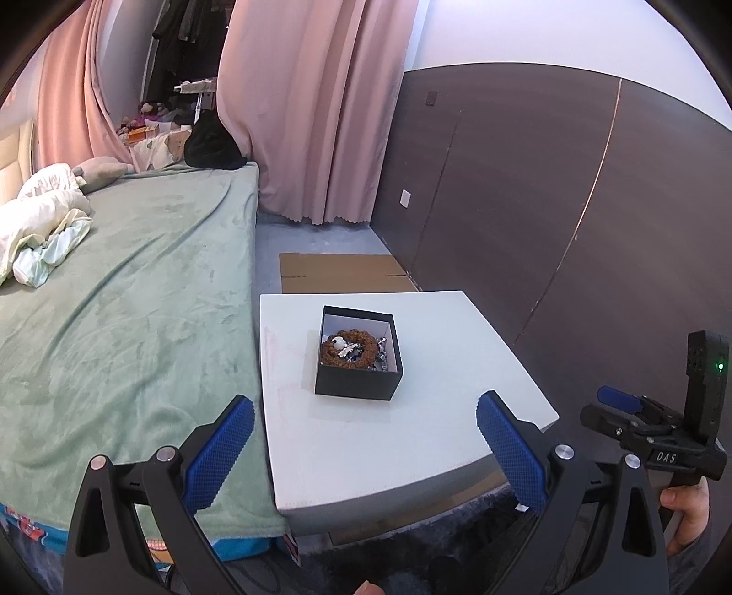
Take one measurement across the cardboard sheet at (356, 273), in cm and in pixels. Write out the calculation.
Real size ≈ 69.1 cm
Edge pixels: (280, 273), (405, 273)
Apparent size = 405 - 280 = 125 px
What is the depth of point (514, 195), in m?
0.823
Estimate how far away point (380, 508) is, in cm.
35.4
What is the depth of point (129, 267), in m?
0.469
